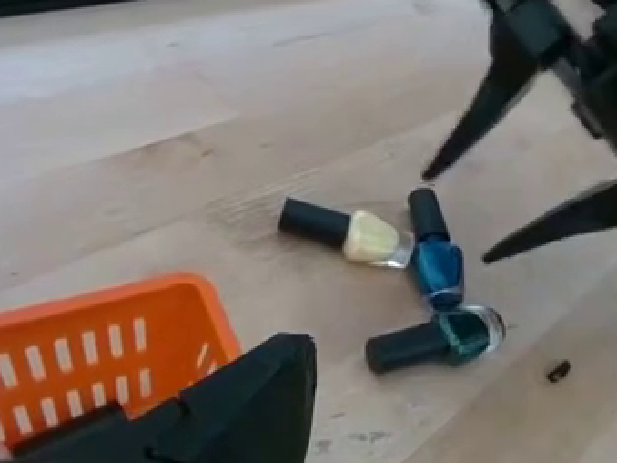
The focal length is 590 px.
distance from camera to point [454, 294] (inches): 10.3
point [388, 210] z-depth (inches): 12.0
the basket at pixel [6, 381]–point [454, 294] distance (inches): 6.7
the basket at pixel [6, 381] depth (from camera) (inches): 7.1
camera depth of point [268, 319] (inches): 9.8
